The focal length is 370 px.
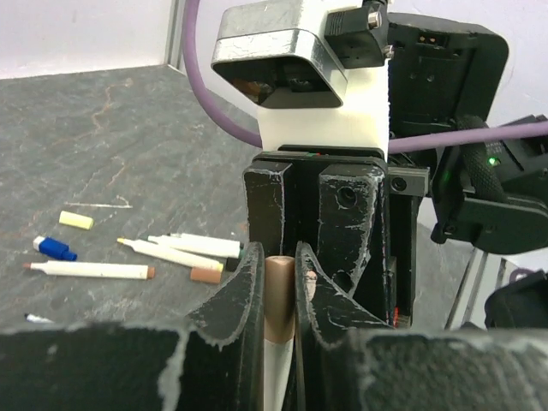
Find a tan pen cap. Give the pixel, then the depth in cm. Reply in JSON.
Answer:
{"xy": [279, 288], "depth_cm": 9.8}

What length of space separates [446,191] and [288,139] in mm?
110

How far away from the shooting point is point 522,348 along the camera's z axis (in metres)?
0.032

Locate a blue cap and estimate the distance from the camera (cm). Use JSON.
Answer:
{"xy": [56, 249], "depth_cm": 34.2}

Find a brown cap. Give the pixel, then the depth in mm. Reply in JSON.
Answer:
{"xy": [205, 276], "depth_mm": 377}

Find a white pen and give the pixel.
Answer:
(278, 368)

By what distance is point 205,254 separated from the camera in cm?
39.8

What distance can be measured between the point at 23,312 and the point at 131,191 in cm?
17.6

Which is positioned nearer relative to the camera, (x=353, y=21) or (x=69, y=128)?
(x=353, y=21)

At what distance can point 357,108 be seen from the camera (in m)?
0.147

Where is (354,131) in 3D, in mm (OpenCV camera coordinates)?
(33, -30, 150)

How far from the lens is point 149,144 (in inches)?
20.53

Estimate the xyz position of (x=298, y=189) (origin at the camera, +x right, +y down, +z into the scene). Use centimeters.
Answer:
(1.0, -0.7, 15.7)

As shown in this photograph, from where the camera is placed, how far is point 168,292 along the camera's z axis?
1.157ft

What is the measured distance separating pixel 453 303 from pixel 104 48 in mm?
721

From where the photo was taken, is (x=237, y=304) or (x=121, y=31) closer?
(x=237, y=304)

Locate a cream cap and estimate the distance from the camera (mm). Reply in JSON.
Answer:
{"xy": [76, 220], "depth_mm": 380}

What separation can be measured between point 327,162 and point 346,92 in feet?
0.094

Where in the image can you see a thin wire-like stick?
(98, 205)

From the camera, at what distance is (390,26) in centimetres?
17.5

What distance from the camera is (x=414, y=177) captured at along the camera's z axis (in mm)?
151

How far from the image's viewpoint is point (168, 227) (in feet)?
1.358

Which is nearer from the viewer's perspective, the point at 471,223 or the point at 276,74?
the point at 276,74
